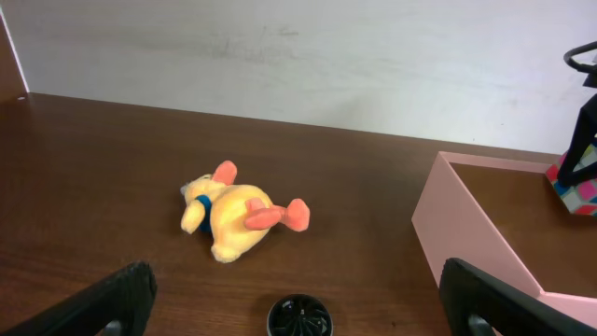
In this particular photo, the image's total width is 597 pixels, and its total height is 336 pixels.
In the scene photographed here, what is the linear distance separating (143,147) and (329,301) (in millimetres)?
373

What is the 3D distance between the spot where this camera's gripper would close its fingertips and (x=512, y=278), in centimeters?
19.2

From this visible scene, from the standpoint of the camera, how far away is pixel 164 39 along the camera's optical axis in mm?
548

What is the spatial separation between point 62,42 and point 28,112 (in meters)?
0.14

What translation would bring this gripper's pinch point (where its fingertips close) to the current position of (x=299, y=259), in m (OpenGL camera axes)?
(0.004, -0.062, -0.225)

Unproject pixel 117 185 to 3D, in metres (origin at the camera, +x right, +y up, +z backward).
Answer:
(-0.234, -0.022, -0.391)

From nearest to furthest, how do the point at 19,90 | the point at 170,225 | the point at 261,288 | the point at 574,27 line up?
the point at 261,288 < the point at 170,225 < the point at 574,27 < the point at 19,90

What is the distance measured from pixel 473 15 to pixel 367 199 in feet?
1.22

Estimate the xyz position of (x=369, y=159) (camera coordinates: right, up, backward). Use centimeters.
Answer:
(12.6, 1.6, -52.6)

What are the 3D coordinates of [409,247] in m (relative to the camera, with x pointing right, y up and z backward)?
(0.131, -0.092, -0.352)

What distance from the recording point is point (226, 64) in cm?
56.7

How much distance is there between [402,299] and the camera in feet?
0.95

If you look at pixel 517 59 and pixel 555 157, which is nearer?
pixel 517 59

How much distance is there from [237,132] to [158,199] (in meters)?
0.22

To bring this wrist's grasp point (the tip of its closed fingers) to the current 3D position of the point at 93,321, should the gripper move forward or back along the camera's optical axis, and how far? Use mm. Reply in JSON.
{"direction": "back", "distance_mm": 27}

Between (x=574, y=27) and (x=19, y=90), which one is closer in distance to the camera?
(x=574, y=27)

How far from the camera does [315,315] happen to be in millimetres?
243

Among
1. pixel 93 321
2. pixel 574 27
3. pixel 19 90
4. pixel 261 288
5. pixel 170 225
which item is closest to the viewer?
pixel 93 321

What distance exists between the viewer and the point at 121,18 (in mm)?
532

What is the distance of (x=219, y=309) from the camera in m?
0.26

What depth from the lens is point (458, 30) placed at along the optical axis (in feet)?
1.71

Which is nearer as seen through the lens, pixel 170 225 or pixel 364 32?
pixel 170 225

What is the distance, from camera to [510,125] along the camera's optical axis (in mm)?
607

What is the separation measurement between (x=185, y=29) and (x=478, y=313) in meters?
0.59

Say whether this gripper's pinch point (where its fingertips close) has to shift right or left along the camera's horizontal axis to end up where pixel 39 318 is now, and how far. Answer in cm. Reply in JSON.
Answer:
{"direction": "left", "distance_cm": 5.1}

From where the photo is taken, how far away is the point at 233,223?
293 millimetres

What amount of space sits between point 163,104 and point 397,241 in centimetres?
51.4
